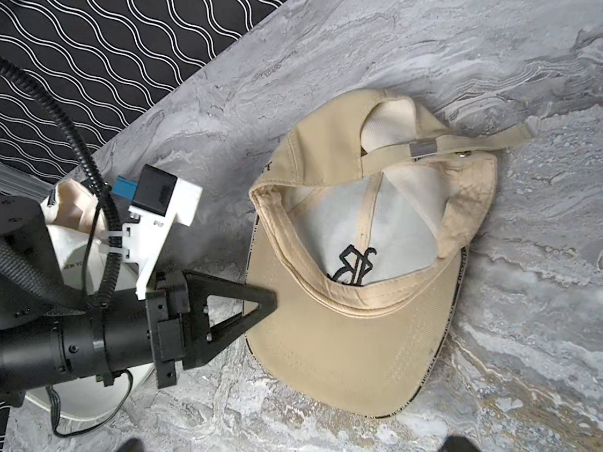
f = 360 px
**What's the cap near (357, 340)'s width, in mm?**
187 mm

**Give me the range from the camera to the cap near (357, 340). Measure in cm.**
31.4 cm

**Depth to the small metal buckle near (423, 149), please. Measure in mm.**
294 mm

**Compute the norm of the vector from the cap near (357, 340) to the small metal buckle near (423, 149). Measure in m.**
0.160 m

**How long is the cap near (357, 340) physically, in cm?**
26.3 cm

